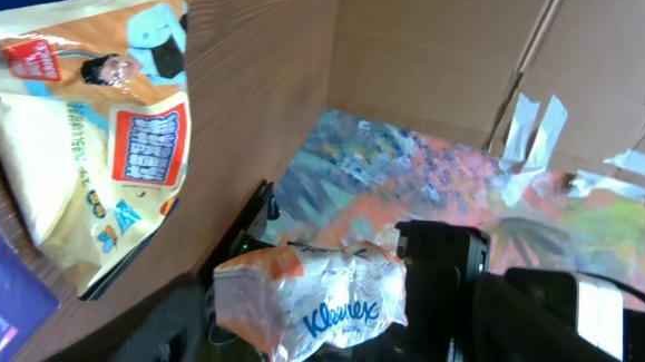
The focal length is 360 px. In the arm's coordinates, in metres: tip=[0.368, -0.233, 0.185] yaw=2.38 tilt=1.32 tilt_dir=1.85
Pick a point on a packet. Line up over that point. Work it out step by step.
Packet: pixel (80, 26)
Where the gripper would land: left of the picture
Gap right in the picture ~ 0.075 m
Gap up in the picture ~ 0.001 m
Picture right, in the arm's axes = (cos(yaw), sin(yaw)) = (cos(2.38), sin(2.38)) = (-0.724, 0.690)
Picture up, in the arm's axes = (-sin(yaw), cos(yaw)) = (-0.690, -0.724)
Move = gap right * picture right + gap up * picture up = 0.075 * (-0.724, 0.690) + 0.001 * (-0.690, -0.724) = (-0.055, 0.051) m
New position = tip + move = (0.368, -0.233) + (-0.055, 0.051) = (0.313, -0.182) m
Distance to move = sqrt((-0.055)**2 + 0.051**2) = 0.075 m
Already lined up (within 0.02 m)? 0.075 >= 0.02, so no
